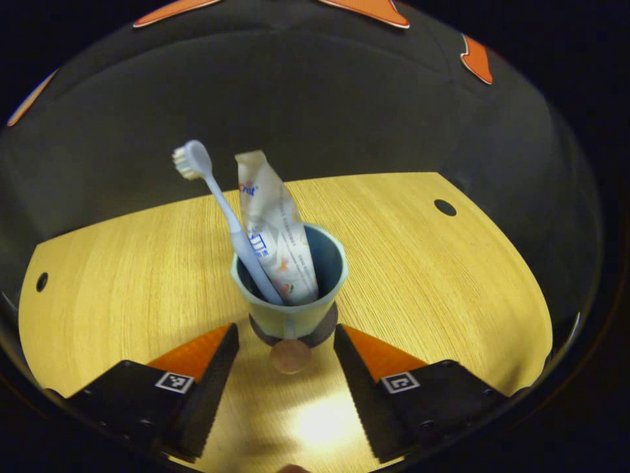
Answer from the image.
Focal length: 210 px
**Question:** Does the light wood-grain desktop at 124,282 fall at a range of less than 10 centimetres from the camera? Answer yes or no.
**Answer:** No.

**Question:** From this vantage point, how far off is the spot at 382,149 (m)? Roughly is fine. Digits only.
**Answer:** 0.37

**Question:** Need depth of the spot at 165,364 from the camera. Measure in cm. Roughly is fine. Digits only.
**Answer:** 7

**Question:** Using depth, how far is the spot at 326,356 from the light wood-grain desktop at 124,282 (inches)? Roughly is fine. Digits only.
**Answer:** 13

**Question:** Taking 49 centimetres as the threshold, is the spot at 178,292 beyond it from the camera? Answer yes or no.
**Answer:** No.

